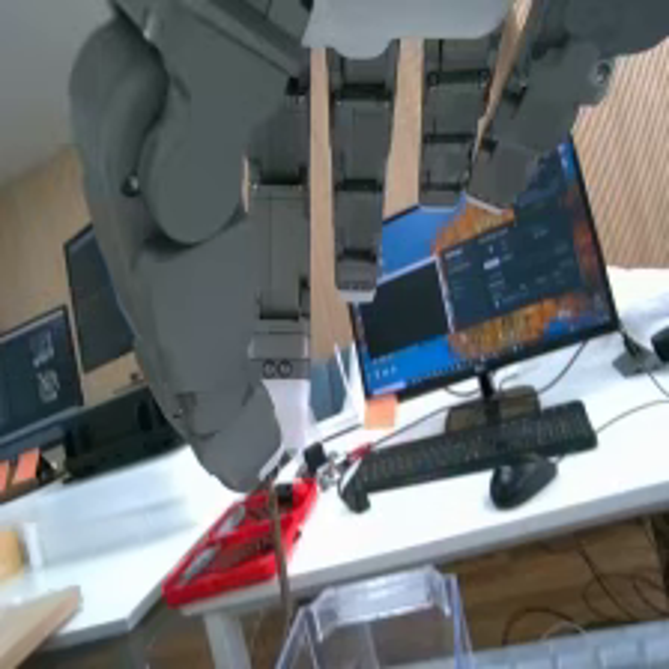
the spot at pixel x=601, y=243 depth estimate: 2.16 m
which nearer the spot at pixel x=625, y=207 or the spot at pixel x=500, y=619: the spot at pixel x=500, y=619
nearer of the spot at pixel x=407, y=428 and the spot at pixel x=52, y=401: the spot at pixel x=407, y=428
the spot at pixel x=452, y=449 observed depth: 0.77 m
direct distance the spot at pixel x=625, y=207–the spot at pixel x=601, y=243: 0.17 m
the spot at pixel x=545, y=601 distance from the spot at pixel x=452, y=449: 1.06 m
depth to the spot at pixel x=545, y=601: 1.49 m
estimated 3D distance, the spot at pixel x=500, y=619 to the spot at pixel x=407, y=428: 0.88 m
